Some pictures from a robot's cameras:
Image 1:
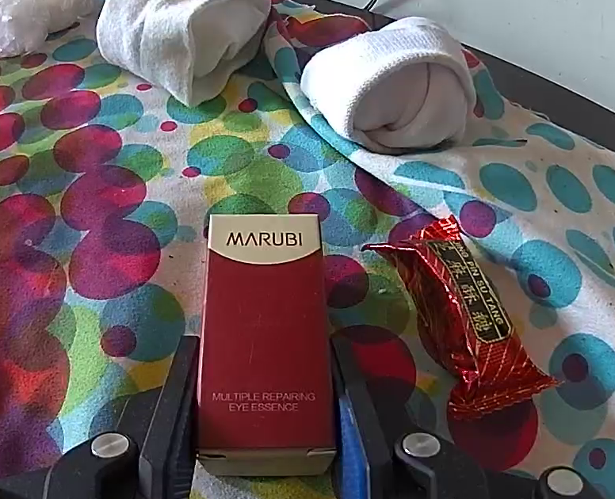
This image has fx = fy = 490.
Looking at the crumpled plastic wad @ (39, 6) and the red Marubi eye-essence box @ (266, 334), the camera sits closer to the red Marubi eye-essence box.
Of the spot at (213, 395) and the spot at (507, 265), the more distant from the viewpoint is the spot at (507, 265).
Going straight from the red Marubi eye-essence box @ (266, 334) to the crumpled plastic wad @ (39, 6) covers 22 cm.
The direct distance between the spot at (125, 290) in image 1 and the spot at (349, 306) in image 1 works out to 7 cm.
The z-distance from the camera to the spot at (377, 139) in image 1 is 16 cm.
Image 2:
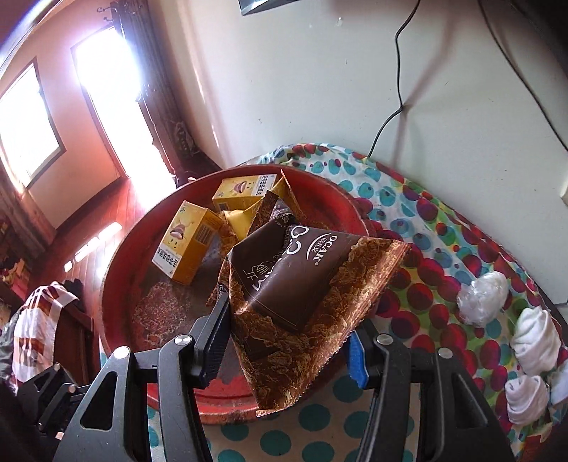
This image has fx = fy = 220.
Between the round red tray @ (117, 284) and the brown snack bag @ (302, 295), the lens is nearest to the brown snack bag.
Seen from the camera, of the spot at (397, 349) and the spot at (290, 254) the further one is the spot at (290, 254).
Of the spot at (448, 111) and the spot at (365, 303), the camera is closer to the spot at (365, 303).
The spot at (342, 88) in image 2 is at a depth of 31 cm.
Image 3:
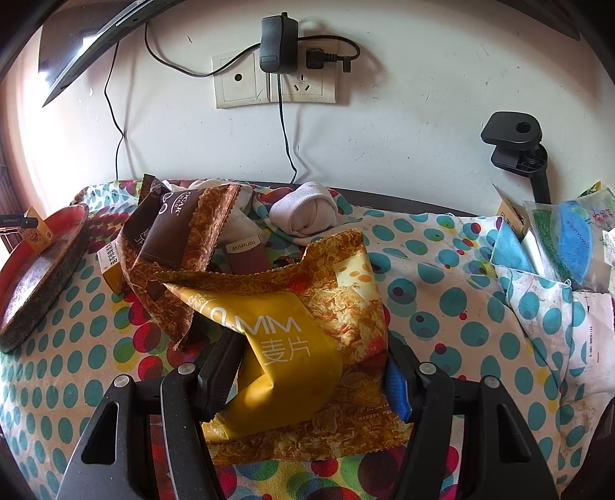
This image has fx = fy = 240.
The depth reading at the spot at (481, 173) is 24 cm.
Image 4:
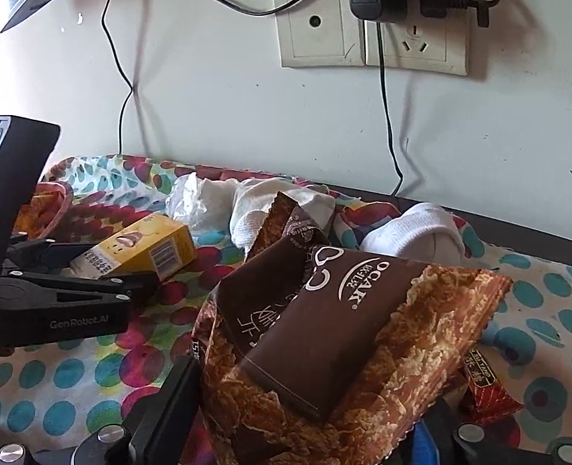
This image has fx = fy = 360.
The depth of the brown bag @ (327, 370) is 9 cm.
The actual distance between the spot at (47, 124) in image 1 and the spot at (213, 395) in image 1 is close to 15 cm.
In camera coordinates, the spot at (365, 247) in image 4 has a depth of 21 cm.
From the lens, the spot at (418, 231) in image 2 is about 23 cm away.
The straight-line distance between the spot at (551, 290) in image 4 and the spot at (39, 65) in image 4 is 89 cm.
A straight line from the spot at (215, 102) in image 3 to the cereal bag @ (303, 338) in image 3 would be 34 cm long.
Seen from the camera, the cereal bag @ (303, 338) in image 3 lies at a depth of 8 cm.
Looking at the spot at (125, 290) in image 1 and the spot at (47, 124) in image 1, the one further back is the spot at (47, 124) in image 1.
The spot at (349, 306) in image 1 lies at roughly 14 cm from the camera.
